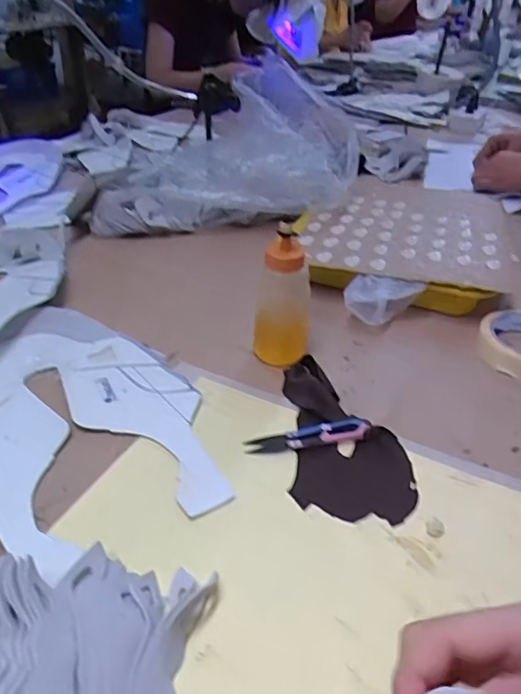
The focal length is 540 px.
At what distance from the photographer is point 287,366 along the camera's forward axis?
0.51 meters

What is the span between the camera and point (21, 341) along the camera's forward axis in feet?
1.68

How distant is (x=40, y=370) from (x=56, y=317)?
0.07 meters

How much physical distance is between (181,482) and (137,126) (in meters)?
1.05

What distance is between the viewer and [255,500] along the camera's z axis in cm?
38.6

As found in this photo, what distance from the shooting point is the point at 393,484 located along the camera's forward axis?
1.315ft

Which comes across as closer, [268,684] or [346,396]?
[268,684]

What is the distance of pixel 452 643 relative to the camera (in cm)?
20.9

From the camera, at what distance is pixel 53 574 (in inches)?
13.10

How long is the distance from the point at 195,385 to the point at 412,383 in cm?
19.7

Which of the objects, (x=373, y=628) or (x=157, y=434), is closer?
(x=373, y=628)

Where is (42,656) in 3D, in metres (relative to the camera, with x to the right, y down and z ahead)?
(-0.106, 0.151, 0.266)

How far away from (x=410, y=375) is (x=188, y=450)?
0.22 m

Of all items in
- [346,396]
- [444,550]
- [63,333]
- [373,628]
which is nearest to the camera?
[373,628]

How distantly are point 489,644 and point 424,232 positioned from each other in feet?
1.71

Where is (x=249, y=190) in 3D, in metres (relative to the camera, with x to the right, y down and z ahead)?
(-0.014, -0.204, 0.711)

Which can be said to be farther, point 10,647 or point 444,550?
point 444,550

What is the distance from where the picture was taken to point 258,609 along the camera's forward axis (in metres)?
0.32

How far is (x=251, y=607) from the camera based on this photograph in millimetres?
321

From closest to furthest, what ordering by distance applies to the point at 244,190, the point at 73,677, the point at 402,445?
the point at 73,677, the point at 402,445, the point at 244,190

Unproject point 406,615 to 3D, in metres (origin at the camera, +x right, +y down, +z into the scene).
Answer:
(0.087, 0.160, 0.325)

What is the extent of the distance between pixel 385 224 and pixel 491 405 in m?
0.29

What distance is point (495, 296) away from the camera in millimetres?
551
